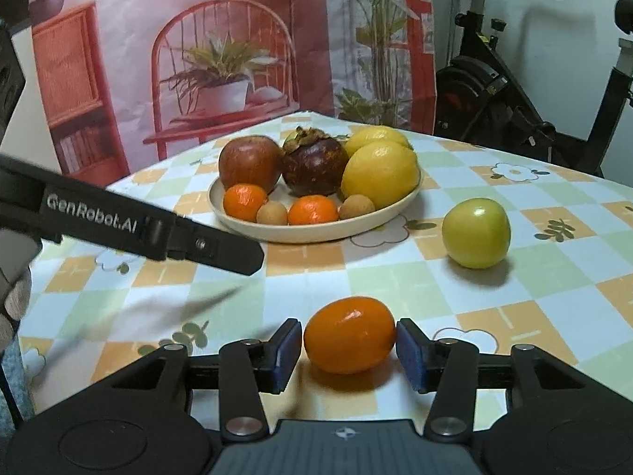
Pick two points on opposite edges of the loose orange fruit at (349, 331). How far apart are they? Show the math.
Actual span ≈ 3.2 cm
Opposite edges: (349, 296), (349, 374)
Span in the image = 374 − 296 = 78 px
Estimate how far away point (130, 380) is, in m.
0.066
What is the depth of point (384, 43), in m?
0.958
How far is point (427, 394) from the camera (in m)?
0.144
